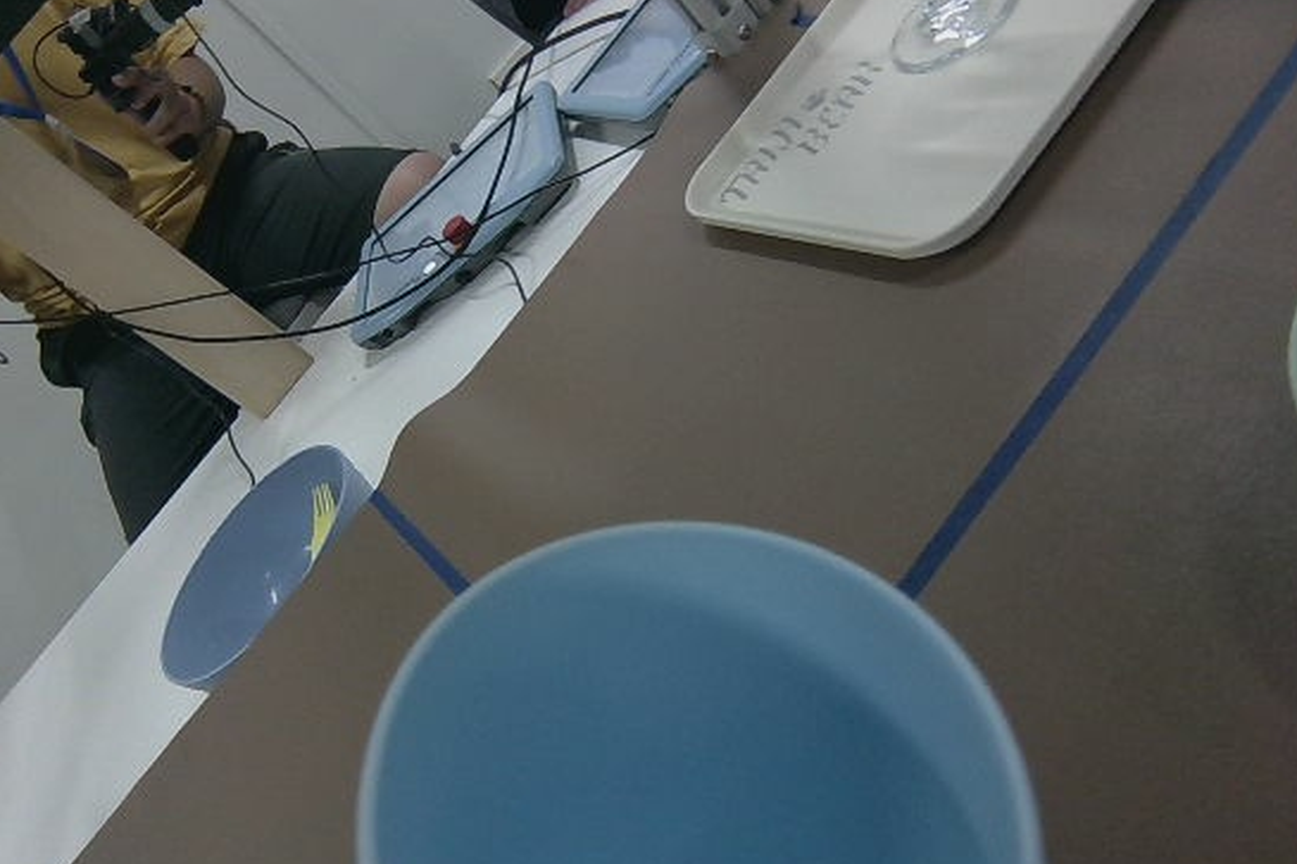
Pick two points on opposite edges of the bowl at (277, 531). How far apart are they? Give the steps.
Actual size: about 19.4 cm
Opposite edges: (165, 673), (340, 453)
Size in the image = sqrt((340 - 165)^2 + (673 - 453)^2) = 281 px
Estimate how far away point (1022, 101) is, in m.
0.490
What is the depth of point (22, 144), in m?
1.085
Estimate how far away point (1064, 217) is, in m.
0.433
